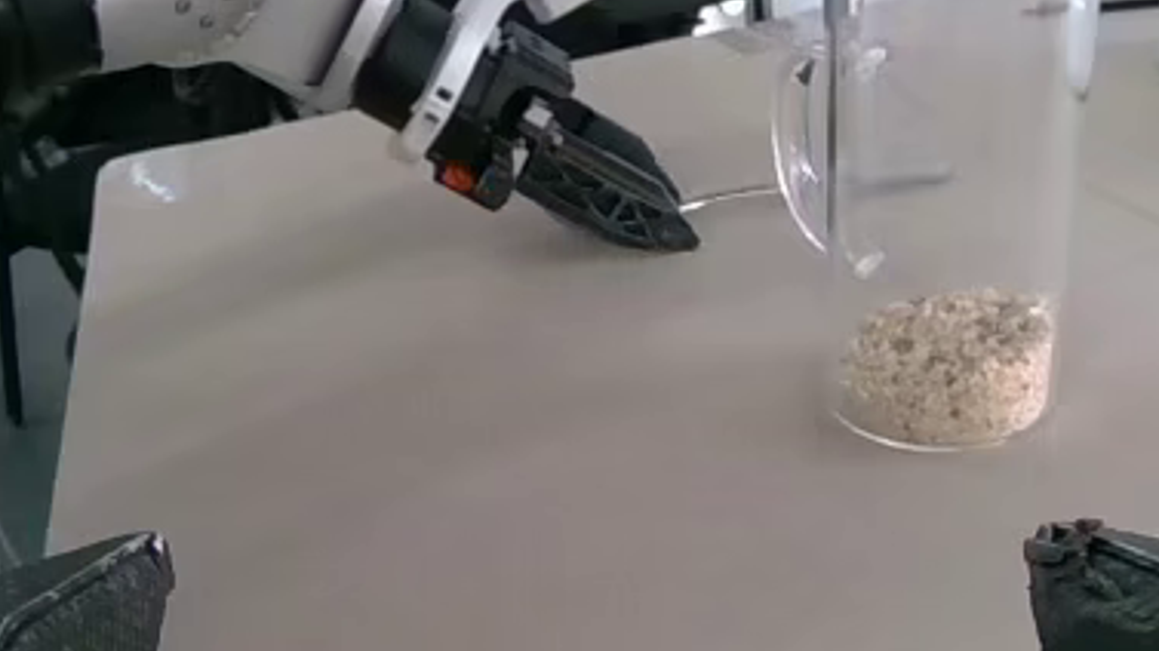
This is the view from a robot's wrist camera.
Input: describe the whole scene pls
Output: A white and black robot arm reaches in from the upper left over a pale table, its gripper at one end of a thin metal utensil. On the right is a tall transparent container with a handle, with grainy beige material at the bottom. Dark gripper fingertips show in both lower corners, and the background behind the table is dark and cluttered.
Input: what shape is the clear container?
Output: tall cylinder
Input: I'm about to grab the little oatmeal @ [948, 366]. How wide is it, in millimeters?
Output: 53 mm.
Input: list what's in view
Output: A table, a robot arm with a black gripper, a thin metal utensil, a clear container with beige grainy stuff in it, and two dark gripper fingers at the bottom edge.
